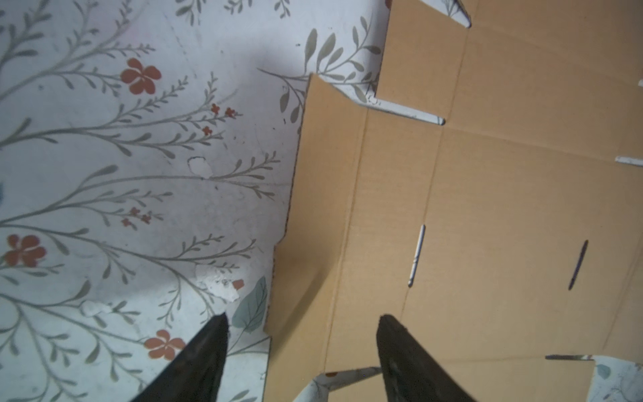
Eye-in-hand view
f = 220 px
<question>Advance the TCP 10 cm along its approach direction: would it remain short of the cardboard seen at (512,182)? Write 1 for yes and 0 for no.</question>
<answer>0</answer>
<question>Find how much the cardboard seen at (512,182) is above or below the end effector axis, per the wrist camera. In cm, please. Answer in a sentence.</question>
<answer>For the arm to point straight at the cardboard seen at (512,182), its up/down shift in the gripper's own frame is 3.6 cm up.</answer>
<question>Relative to where the hand is now, is the cardboard seen at (512,182) left or right? Answer in a sentence.</question>
<answer>The cardboard seen at (512,182) is positioned to the gripper's right.</answer>
